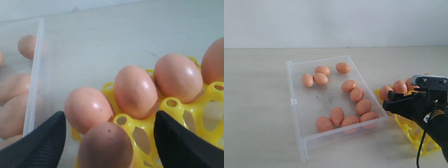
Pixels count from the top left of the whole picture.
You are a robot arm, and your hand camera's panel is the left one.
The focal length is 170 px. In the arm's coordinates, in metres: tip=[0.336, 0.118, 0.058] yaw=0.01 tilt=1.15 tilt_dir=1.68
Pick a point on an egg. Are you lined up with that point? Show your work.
Egg: pixel (105, 147)
Spot straight below the gripper: (125, 161)
Error right in the image ≈ -0.001 m
Error up in the image ≈ -0.022 m (as if seen from straight overhead; perspective puts the point's pixel above the landing spot)
Image right, in the arm's axes = (cos(yaw), sin(yaw)) = (cos(0.01), sin(0.01)) = (1.000, 0.010)
Image up, in the arm's axes = (-sin(yaw), cos(yaw)) = (-0.010, 1.000)
Move = error right * image right + error up * image up = -0.001 * (1.000, 0.010) + (-0.022) * (-0.010, 1.000) = (-0.001, -0.022) m
New position = tip + move = (0.336, 0.118) + (-0.001, -0.022) = (0.335, 0.096) m
Distance to move = sqrt((-0.001)^2 + (-0.022)^2) = 0.022 m
Lined up (within 0.02 m)? 0.022 >= 0.02, so no
